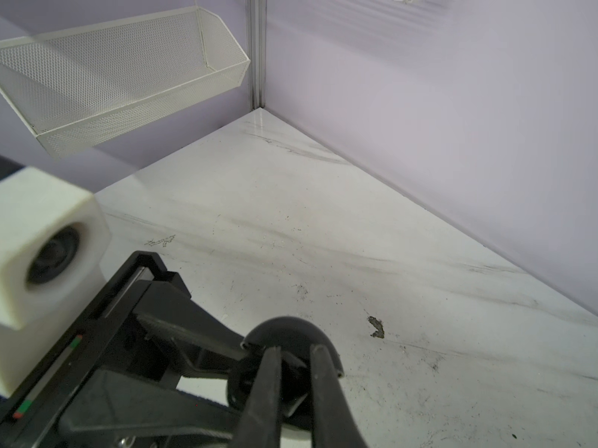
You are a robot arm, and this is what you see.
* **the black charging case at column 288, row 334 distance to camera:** 114mm
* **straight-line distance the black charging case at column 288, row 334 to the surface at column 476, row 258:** 493mm
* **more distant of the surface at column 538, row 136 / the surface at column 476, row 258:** The surface at column 476, row 258
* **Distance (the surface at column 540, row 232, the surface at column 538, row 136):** 163mm
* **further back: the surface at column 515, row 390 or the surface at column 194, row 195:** The surface at column 194, row 195
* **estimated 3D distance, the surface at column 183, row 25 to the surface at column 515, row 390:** 758mm
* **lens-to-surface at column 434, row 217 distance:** 525mm
